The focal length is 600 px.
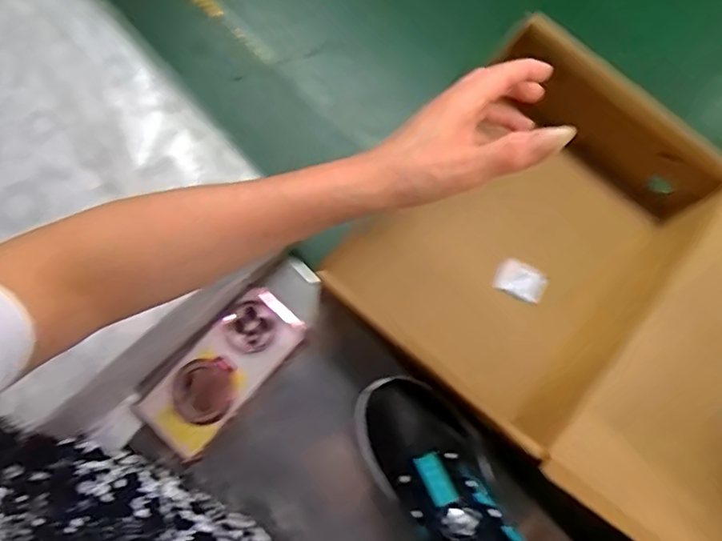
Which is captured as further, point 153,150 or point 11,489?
point 153,150

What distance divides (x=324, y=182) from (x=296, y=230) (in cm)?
3.8

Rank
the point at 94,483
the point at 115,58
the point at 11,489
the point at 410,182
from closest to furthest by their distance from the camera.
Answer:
the point at 11,489
the point at 94,483
the point at 410,182
the point at 115,58

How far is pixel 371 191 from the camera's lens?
0.355m

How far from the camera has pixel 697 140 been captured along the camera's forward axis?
57.6 centimetres

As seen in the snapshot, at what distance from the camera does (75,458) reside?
0.955 feet

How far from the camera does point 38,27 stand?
60.8cm

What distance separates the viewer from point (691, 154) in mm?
578

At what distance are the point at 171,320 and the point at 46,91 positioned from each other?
0.866 ft

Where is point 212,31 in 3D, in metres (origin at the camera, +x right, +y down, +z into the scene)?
(-0.167, -0.268, 0.675)

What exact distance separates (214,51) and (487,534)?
0.566m

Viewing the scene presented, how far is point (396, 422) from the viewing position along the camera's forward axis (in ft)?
1.685

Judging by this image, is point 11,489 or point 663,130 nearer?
point 11,489

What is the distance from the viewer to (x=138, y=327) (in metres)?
0.509

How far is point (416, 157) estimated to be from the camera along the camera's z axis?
347 millimetres

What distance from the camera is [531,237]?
0.651 meters

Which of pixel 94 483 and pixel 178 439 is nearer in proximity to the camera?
pixel 94 483

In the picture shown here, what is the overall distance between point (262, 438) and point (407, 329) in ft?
0.636

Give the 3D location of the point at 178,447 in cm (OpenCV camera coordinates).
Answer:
(-16.9, 16.4, 55.7)

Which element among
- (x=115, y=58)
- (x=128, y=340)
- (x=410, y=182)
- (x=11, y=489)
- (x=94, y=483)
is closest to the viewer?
(x=11, y=489)

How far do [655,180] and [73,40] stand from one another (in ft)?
1.966

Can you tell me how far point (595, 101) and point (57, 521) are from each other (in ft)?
1.830

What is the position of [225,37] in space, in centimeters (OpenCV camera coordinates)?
(-15.3, -26.3, 67.7)
